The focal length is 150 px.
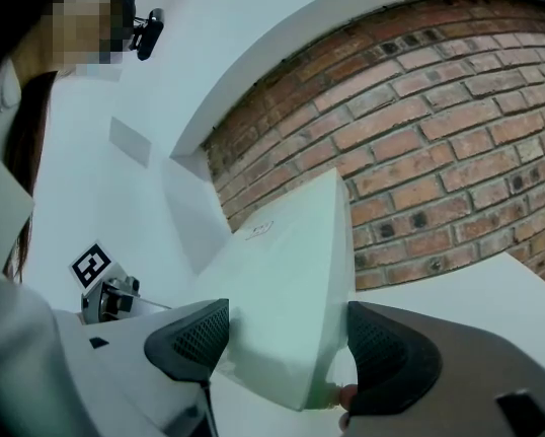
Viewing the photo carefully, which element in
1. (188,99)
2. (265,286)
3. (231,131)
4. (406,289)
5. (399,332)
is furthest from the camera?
(231,131)

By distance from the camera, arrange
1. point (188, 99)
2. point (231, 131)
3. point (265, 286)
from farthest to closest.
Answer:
point (231, 131), point (188, 99), point (265, 286)

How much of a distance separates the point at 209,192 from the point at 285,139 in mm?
369

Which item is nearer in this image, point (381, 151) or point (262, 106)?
point (381, 151)

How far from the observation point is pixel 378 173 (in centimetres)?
28.2

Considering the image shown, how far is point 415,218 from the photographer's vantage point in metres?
0.246

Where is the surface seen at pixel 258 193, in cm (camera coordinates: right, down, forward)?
(-4.4, -8.1, 48.6)

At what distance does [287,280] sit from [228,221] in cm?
53.9

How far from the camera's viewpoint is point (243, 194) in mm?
525

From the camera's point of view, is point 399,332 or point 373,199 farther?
point 373,199

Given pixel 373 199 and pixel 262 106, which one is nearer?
pixel 373 199

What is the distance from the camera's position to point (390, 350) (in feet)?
0.121

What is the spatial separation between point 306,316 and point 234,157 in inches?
21.56

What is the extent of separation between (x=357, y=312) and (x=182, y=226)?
556 millimetres

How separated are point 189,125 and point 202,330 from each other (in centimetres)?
55.5

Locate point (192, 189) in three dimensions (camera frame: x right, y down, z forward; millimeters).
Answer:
(-306, -113, 561)

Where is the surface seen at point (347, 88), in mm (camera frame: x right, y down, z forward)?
(170, -315, 277)

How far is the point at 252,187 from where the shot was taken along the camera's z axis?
0.496 m

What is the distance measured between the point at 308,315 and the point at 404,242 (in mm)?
342

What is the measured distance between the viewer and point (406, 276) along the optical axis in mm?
269

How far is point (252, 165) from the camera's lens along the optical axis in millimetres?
482

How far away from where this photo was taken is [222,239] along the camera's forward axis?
574mm

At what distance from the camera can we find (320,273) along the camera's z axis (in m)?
0.083
